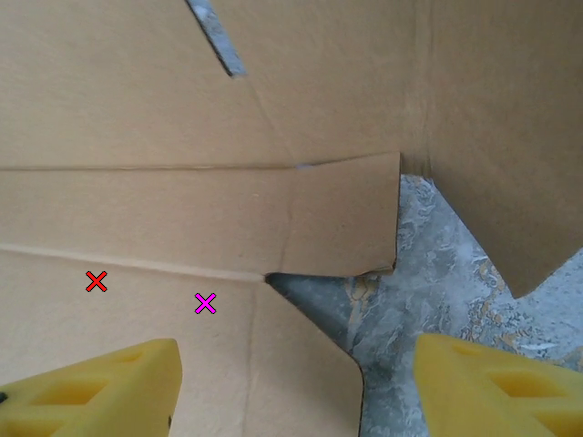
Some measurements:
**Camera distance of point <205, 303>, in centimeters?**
About 16.2 cm

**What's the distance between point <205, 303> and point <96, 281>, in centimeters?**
About 6.6 cm

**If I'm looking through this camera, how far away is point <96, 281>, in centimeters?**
About 18.3 cm

